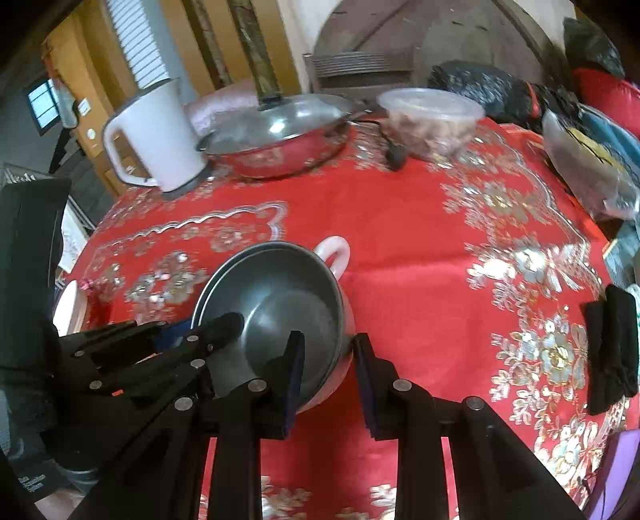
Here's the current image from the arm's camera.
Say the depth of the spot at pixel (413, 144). Its depth is about 0.319 meters.
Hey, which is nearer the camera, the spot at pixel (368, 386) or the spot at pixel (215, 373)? The spot at pixel (368, 386), I think.
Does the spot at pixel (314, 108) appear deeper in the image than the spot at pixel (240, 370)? yes
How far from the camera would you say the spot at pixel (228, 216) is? Estimated at 0.341 meters.
